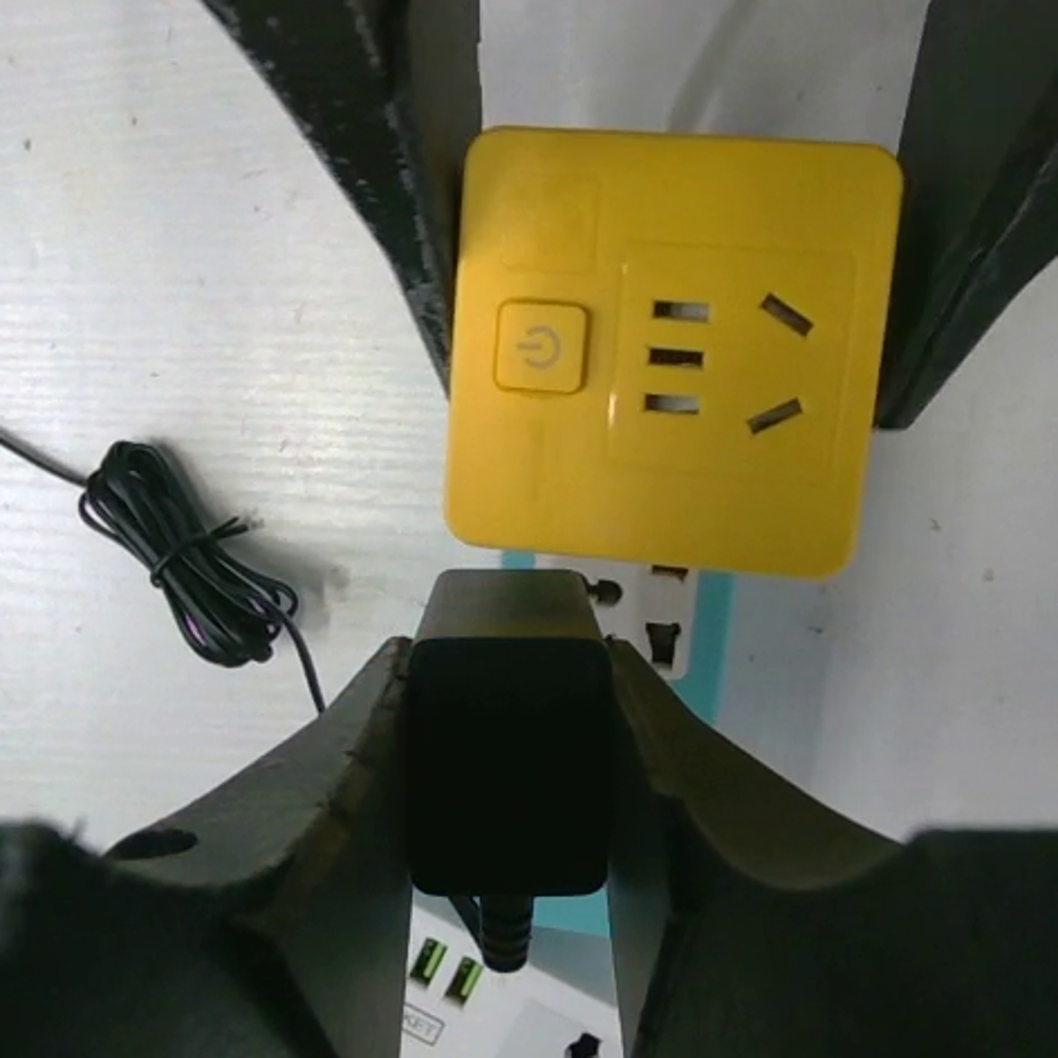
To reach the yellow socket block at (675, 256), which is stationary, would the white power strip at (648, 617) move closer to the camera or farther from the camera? closer
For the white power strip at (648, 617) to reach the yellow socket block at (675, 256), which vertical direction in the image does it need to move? up
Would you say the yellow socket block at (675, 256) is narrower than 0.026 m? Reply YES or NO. NO
